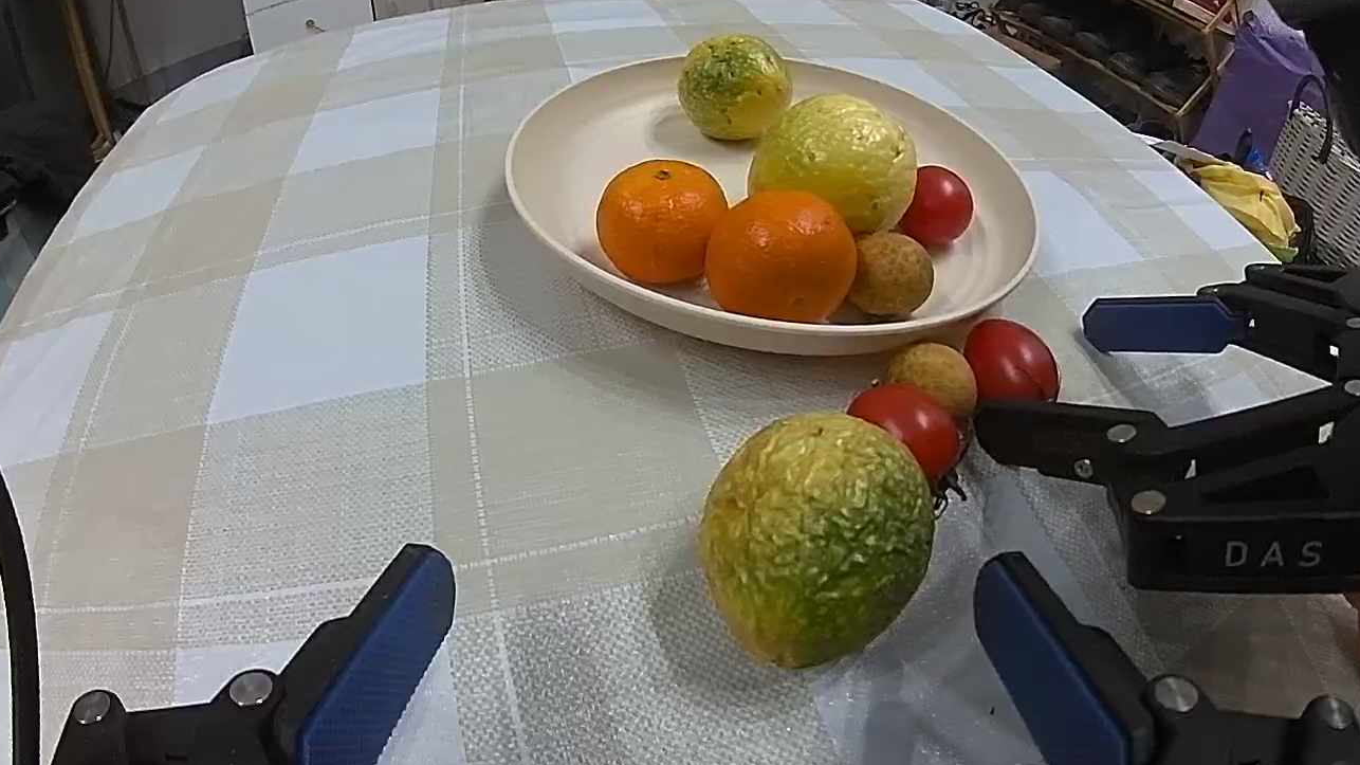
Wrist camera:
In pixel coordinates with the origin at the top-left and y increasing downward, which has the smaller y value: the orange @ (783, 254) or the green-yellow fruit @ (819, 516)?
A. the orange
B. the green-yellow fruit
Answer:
A
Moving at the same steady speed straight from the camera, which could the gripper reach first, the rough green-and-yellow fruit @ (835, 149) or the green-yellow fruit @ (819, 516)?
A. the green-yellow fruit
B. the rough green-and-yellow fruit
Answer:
A
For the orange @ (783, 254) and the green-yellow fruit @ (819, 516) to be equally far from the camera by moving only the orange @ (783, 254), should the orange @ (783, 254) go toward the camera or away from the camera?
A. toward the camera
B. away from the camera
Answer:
A
